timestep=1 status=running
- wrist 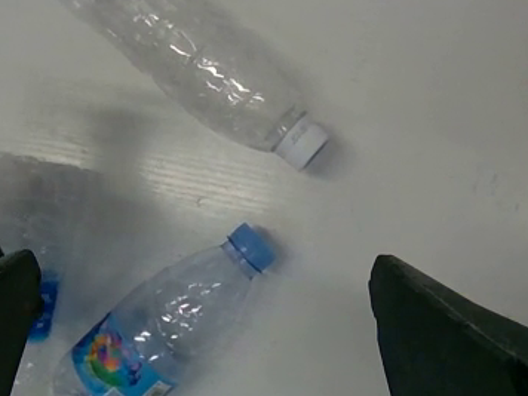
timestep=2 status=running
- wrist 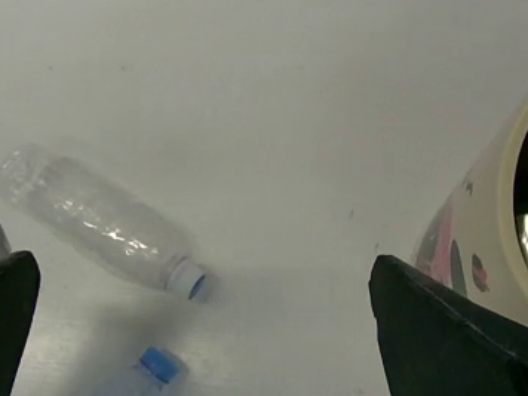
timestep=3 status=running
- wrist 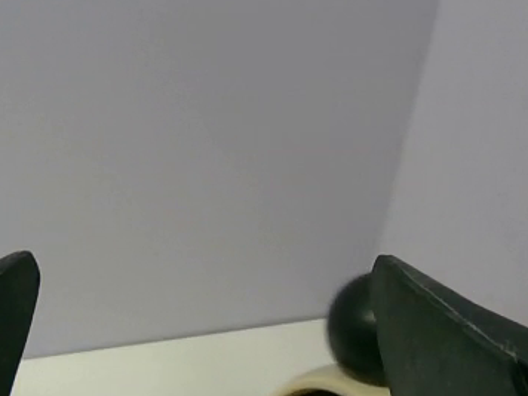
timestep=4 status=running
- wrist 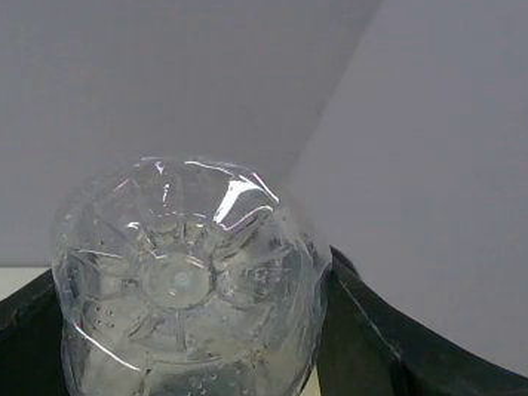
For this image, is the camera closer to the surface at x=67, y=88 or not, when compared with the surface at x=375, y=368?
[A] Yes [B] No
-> [B] No
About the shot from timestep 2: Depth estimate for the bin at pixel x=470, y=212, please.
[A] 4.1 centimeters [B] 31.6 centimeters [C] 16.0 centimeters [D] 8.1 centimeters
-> [B] 31.6 centimeters
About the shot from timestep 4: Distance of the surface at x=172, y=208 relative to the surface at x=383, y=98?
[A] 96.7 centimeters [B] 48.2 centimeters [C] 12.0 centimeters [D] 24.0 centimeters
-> [B] 48.2 centimeters
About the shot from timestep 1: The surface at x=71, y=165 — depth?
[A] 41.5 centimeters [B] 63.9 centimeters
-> [A] 41.5 centimeters
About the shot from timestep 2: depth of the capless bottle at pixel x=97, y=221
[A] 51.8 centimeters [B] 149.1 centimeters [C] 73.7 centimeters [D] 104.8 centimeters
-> [A] 51.8 centimeters
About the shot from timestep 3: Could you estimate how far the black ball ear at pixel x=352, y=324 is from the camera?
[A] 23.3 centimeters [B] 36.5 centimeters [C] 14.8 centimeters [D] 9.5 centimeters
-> [B] 36.5 centimeters
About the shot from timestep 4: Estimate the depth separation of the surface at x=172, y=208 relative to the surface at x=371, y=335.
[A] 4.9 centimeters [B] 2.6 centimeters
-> [A] 4.9 centimeters
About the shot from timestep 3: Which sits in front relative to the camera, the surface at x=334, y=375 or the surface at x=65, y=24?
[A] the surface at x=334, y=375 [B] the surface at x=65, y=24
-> [A] the surface at x=334, y=375
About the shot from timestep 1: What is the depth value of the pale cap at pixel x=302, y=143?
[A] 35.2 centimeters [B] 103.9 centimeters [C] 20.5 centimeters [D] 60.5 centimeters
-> [A] 35.2 centimeters
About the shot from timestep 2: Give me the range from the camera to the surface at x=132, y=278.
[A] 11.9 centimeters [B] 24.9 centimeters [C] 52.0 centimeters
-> [C] 52.0 centimeters
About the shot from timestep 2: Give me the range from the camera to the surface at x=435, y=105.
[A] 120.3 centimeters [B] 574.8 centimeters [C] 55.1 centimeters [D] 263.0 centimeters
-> [C] 55.1 centimeters
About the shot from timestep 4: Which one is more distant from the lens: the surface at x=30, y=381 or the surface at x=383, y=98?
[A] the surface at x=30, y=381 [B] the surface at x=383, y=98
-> [B] the surface at x=383, y=98
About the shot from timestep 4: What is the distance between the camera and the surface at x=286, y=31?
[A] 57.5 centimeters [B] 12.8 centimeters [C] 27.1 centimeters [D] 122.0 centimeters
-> [A] 57.5 centimeters
